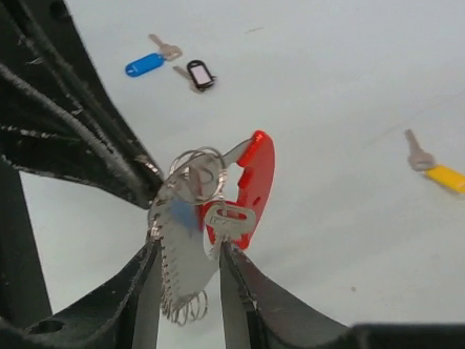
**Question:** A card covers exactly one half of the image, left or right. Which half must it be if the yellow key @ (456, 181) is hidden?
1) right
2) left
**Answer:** 1

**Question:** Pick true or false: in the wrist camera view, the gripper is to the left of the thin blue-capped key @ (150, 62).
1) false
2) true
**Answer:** 1

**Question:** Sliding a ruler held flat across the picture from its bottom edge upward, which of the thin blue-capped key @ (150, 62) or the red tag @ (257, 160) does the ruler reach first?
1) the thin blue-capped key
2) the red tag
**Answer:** 2

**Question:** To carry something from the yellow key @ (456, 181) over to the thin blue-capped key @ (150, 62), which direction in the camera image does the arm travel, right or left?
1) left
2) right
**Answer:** 1

